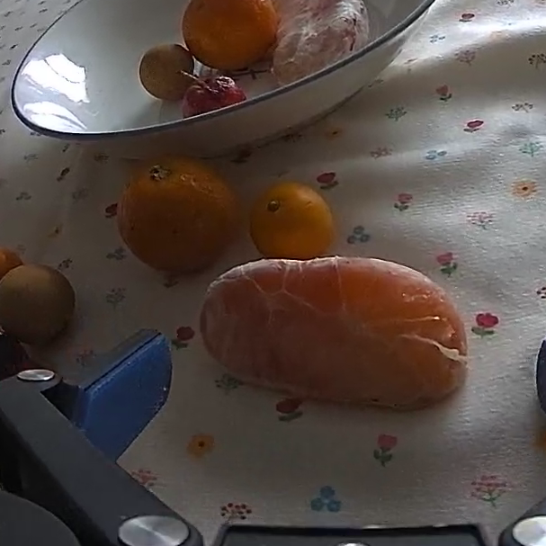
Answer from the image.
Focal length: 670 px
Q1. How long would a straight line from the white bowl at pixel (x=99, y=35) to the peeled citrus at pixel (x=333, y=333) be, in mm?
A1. About 242 millimeters apart.

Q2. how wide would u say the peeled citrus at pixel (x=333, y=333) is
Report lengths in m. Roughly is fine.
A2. Close to 0.04 meters.

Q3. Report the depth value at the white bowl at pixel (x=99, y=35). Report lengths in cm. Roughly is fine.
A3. The depth is 33 centimeters.

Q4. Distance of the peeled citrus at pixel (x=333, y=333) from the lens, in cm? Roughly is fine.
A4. 16 centimeters from the camera.

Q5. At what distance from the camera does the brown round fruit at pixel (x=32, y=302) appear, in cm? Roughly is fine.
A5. Looks like 19 centimeters.

